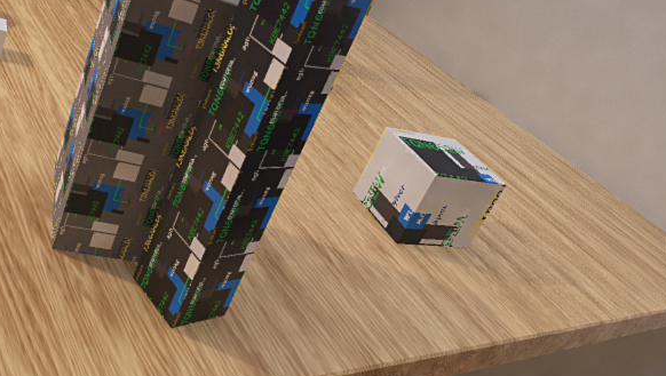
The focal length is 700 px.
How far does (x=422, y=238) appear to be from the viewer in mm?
620

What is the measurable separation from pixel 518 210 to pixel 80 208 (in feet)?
1.791

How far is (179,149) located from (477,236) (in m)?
0.385

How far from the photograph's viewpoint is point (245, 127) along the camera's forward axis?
0.347 meters

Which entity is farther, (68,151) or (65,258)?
(68,151)

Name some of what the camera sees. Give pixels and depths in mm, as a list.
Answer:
- box (139, 93): 372 mm

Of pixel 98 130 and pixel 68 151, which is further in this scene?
pixel 68 151

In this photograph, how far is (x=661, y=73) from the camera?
3.269ft

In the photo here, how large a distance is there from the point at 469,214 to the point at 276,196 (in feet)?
0.957

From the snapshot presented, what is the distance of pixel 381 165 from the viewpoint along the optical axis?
2.068 feet

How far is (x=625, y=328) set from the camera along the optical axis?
701mm

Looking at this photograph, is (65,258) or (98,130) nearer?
(98,130)

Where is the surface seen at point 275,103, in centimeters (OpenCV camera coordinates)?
(-2.8, -4.1, 33.9)

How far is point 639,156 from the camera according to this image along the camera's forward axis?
3.337ft

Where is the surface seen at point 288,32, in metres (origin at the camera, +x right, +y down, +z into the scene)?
(-0.021, -0.073, 0.324)

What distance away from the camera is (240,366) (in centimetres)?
39.6

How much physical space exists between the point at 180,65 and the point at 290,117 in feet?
0.228

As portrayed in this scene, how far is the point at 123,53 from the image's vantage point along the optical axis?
35.7cm
